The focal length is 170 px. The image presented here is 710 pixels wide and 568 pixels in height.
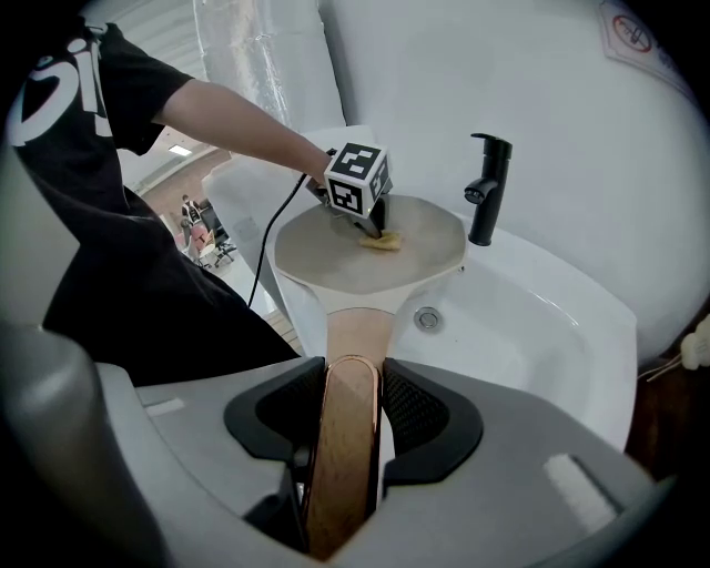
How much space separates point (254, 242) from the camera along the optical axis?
41.7 centimetres

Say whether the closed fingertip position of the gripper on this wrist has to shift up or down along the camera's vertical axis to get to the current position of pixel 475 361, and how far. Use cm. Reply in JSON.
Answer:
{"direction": "down", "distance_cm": 7.8}

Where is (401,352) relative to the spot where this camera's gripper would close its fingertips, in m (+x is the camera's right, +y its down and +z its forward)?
(0.084, 0.071, 0.161)

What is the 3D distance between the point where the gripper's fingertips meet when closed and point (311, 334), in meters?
0.11

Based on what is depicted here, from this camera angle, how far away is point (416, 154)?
0.36 m

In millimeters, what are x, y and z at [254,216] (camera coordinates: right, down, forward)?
(-267, -166, 387)

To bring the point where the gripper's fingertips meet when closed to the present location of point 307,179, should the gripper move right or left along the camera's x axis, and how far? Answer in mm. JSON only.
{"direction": "left", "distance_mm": 123}

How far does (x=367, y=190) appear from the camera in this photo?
0.19 metres

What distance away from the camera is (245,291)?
2032 millimetres

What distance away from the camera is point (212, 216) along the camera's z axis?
2.48 meters

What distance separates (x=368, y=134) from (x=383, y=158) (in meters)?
0.37

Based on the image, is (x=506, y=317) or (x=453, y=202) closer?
(x=506, y=317)

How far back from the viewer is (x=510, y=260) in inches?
8.56

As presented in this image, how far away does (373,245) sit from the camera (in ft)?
1.10

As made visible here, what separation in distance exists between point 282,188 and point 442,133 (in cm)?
41.0

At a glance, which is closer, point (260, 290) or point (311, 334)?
point (311, 334)

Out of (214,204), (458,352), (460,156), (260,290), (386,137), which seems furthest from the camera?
(260,290)

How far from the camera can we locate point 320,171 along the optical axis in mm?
231

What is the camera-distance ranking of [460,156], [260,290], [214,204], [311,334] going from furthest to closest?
[260,290], [214,204], [460,156], [311,334]

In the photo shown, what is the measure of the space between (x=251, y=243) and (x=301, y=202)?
180 millimetres

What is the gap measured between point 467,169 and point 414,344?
38.0 centimetres

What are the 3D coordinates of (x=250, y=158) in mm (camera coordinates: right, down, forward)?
(-257, -296, 313)

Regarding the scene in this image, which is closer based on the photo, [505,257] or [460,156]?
[505,257]

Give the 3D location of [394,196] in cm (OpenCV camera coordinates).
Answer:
(8.0, -17.4, 32.5)

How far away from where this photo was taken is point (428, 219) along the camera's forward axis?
0.29 metres

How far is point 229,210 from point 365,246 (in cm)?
35.7

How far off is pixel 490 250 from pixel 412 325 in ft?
0.64
